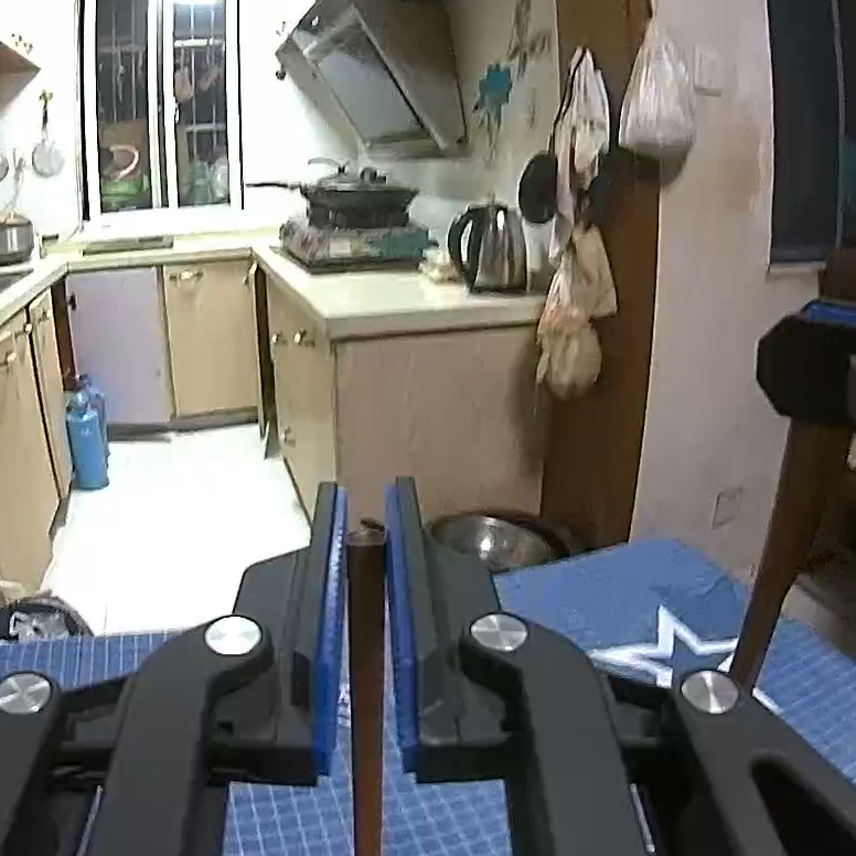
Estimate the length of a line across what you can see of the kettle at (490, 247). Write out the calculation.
Physical span ≈ 18.7 cm
Edge pixels: (448, 247), (525, 247)
Apparent span = 525 - 448 = 77 px
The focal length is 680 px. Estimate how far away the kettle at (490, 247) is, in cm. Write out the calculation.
Distance from the camera = focal length × physical span / apparent span = 680 × 18.7 / 77 = 165.1 cm
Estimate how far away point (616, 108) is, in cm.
119.2
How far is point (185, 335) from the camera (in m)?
2.72
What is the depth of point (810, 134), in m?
1.38
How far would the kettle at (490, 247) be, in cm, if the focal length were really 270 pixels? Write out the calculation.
Distance from the camera = focal length × physical span / apparent span = 270 × 18.7 / 77 = 65.6 cm
